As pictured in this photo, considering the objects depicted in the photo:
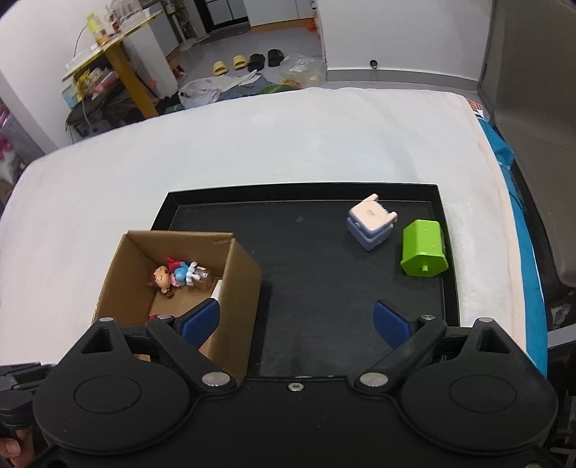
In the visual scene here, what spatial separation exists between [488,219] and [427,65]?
134.7cm

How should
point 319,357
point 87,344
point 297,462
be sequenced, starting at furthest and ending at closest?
point 319,357, point 87,344, point 297,462

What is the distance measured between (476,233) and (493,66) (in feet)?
4.525

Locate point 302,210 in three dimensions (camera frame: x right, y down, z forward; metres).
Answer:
(0.011, -0.040, 0.377)

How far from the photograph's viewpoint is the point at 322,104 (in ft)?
1.627

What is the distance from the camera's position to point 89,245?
0.433 meters

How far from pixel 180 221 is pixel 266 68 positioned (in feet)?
5.242

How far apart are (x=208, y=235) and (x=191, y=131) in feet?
1.306

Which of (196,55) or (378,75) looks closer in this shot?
(378,75)

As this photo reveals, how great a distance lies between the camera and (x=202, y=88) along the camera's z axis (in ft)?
4.545

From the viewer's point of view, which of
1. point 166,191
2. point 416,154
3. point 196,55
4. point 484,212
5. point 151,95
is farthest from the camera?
point 196,55

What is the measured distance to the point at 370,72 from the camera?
4.116 ft

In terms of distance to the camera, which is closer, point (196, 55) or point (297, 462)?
point (297, 462)

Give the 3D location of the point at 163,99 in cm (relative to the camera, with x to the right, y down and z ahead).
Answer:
(-90.3, -96.4, 150.8)

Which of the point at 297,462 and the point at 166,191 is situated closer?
the point at 297,462

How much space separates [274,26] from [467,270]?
106.84 inches

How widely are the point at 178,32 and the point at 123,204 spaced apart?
2.988 metres

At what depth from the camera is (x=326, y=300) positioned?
30.8 centimetres

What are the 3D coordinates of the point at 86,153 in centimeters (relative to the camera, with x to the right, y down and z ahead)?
(-68.8, -28.1, 65.5)

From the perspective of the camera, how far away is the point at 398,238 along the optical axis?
1.078 ft

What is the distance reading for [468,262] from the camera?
290 mm

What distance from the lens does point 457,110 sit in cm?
42.3

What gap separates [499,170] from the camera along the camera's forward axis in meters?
0.332
